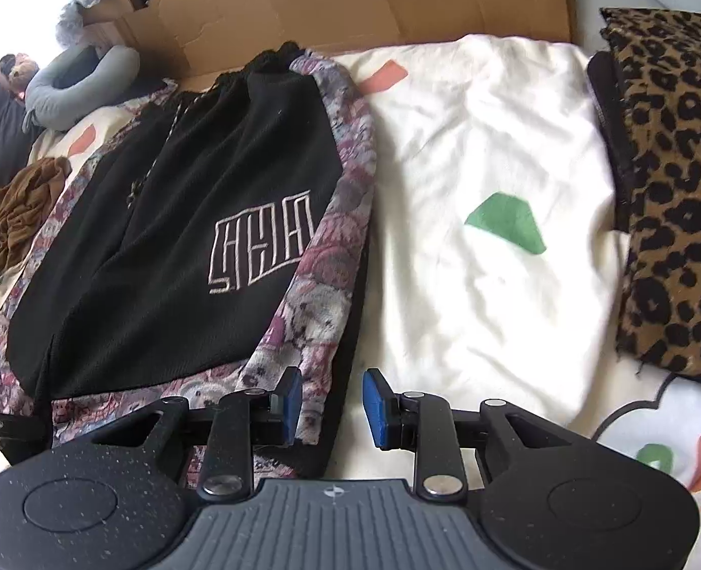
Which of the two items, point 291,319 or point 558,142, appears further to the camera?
point 558,142

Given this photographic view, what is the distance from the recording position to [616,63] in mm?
188

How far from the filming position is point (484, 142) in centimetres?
26.5

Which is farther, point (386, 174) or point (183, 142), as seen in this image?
point (183, 142)

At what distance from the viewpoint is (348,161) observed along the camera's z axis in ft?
0.889

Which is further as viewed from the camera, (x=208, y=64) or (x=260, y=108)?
(x=208, y=64)

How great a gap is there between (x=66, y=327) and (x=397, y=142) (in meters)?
0.322

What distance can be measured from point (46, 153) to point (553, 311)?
0.915 m

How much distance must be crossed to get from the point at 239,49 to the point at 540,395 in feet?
2.340

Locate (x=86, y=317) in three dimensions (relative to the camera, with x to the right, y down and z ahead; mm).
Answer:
(-220, 27, 259)

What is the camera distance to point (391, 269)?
0.741 feet

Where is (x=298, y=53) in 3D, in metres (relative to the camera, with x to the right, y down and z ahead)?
(-0.066, -0.309, 0.433)

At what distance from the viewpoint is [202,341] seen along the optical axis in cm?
23.0

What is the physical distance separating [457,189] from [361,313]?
111mm

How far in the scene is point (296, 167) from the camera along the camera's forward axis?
0.969ft

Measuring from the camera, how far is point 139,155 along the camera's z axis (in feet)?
1.351

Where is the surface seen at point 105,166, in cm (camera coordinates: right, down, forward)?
(-35.6, -17.5, 44.7)

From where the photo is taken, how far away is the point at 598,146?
21.2cm

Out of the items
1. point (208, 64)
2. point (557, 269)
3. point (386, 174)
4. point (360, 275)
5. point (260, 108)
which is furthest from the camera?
point (208, 64)

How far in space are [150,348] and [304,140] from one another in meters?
0.211

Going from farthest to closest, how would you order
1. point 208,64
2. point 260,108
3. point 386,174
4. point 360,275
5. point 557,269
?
1. point 208,64
2. point 260,108
3. point 386,174
4. point 360,275
5. point 557,269

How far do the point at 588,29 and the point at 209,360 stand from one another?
0.505 metres

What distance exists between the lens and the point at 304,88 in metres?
0.346
